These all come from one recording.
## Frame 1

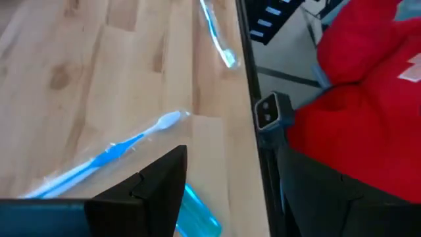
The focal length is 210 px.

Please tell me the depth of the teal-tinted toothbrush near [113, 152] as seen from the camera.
That's 21.3 centimeters.
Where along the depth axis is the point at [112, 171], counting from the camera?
Roughly 21.6 centimeters.
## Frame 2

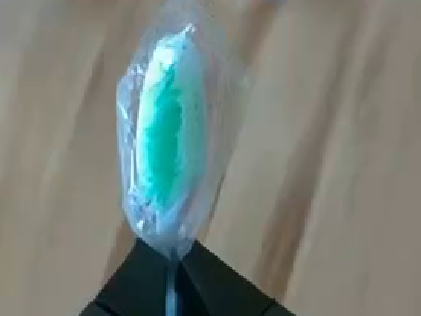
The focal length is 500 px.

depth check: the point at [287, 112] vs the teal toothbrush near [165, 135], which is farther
The point at [287, 112] is deeper.
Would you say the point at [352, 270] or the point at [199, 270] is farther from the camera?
The point at [352, 270], it's more distant.
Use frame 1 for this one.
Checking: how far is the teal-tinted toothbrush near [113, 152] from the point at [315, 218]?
The distance is about 19.5 centimeters.
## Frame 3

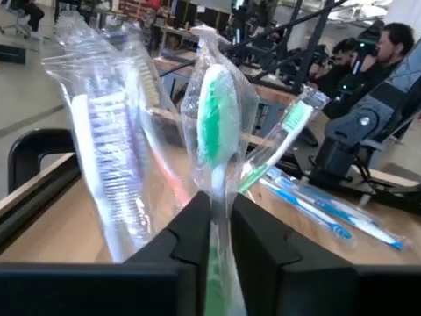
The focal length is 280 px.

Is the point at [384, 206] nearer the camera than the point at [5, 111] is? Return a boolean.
true
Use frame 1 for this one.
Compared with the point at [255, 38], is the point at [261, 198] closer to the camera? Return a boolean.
true
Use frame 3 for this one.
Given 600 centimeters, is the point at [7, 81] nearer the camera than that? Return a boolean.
true
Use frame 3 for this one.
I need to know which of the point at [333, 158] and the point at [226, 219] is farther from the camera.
The point at [333, 158] is the more distant one.
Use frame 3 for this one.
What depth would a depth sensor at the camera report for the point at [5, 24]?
It's about 374.6 centimeters away.
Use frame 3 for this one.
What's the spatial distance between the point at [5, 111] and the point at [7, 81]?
Close to 82.2 centimeters.
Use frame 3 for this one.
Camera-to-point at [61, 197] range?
The depth is 29.2 centimeters.
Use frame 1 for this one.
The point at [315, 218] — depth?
I'd say 7.2 centimeters.
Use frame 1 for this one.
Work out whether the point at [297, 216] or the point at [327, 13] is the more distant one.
The more distant is the point at [327, 13].
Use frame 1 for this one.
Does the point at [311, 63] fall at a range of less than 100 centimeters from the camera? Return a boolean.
false
